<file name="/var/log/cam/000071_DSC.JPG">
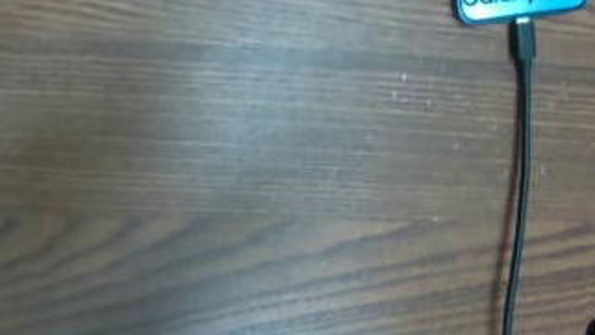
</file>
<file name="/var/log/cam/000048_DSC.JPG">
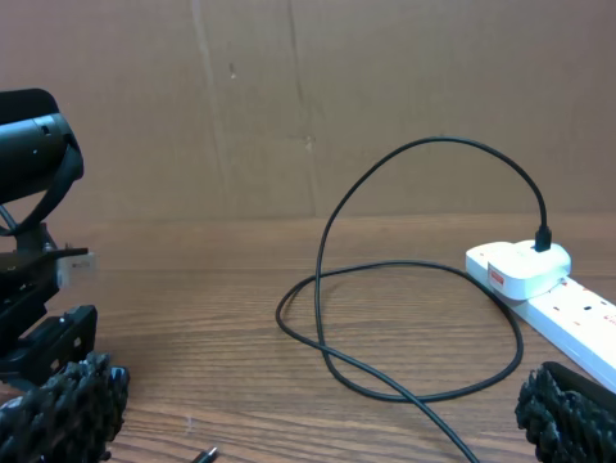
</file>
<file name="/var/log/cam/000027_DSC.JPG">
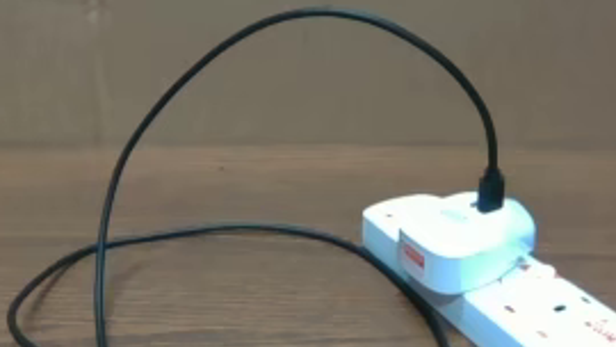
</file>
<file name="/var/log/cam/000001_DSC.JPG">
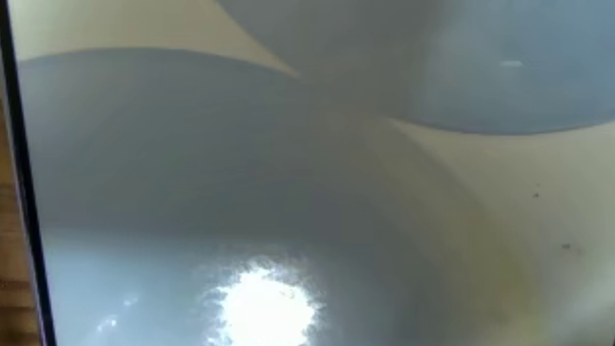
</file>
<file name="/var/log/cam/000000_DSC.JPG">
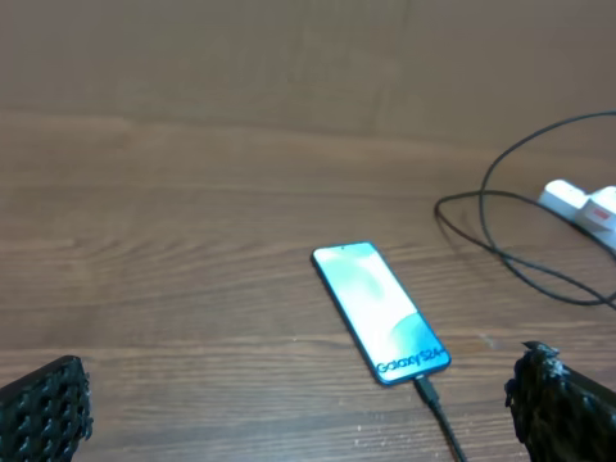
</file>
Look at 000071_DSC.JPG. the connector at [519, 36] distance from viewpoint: 33.3 centimeters.
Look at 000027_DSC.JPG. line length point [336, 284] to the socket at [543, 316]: 12.0 centimeters.
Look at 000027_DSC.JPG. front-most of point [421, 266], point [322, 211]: Point [421, 266].
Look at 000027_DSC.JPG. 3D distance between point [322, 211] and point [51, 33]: 27.4 centimeters.
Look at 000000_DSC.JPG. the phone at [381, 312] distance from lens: 39.8 centimeters.
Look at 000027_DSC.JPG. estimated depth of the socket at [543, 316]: 38.0 centimeters.
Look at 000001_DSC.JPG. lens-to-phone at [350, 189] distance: 7.6 centimeters.
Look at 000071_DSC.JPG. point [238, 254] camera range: 32.5 centimeters.
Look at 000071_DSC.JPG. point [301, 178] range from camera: 32.6 centimeters.
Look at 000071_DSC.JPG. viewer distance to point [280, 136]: 32.2 centimeters.
